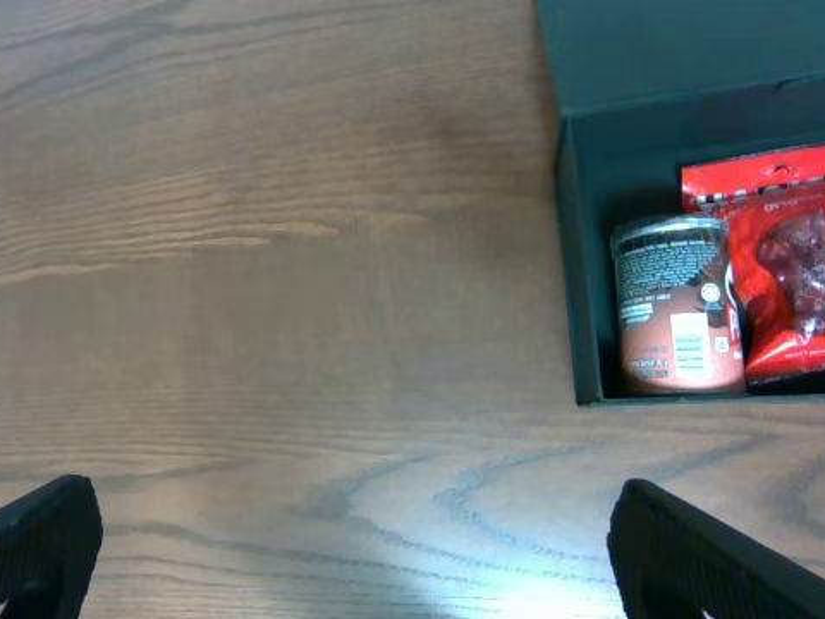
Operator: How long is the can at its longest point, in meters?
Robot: Around 0.100 meters
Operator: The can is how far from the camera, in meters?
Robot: Around 0.319 meters
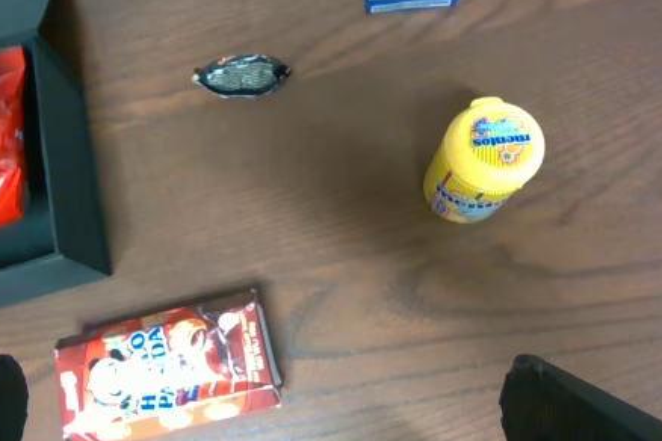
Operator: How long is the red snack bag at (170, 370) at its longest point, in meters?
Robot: Around 0.142 meters
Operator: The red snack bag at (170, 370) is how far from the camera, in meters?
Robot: Around 0.316 meters
